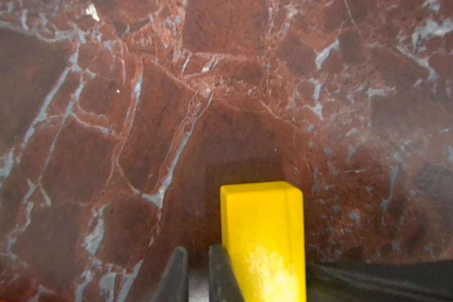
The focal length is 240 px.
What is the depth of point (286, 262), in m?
0.088
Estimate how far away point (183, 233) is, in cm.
9.9
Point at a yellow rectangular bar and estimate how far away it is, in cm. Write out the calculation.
Position in the image: (263, 228)
Endpoints: (230, 262), (304, 258)
Size in pixels = sqrt((304 - 230)^2 + (262 - 258)^2) = 74 px
True size ≈ 2.8 cm
Depth = focal length * true size / size in pixels = 240 * 2.8 / 74 = 9.1 cm
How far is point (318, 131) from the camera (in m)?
0.104
